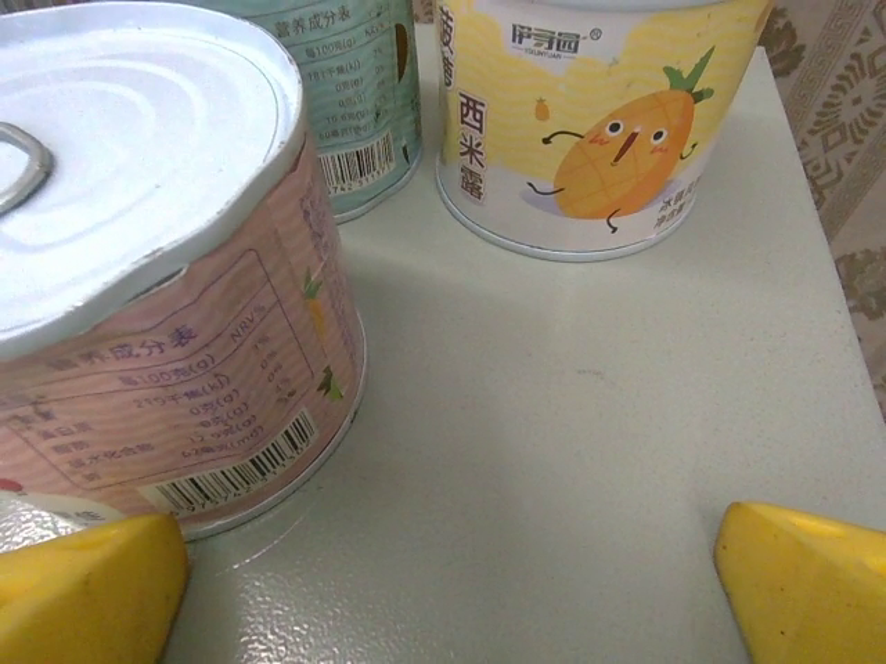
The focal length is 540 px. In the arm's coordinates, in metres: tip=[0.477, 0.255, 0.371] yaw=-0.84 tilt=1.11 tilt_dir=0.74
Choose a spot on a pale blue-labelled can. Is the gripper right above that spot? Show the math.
Pale blue-labelled can: at (352, 47)
Going straight down, the gripper lands at: (454, 546)
Gap right in the picture ≈ -0.018 m
Gap up in the picture ≈ 0.092 m
Picture right, in the arm's axes = (cos(yaw), sin(yaw)) = (cos(-0.84), sin(-0.84)) = (0.667, -0.745)
Picture up, in the arm's axes = (-sin(yaw), cos(yaw)) = (0.745, 0.667)
Move = gap right · picture right + gap up · picture up = -0.018 · (0.667, -0.745) + 0.092 · (0.745, 0.667) = (0.057, 0.075) m
New position = tip + move = (0.477, 0.255) + (0.057, 0.075) = (0.534, 0.330) m
Distance to move = √(0.057² + 0.075²) = 0.094 m
Lined up (within 0.02 m)? 0.094 ≥ 0.02, so no
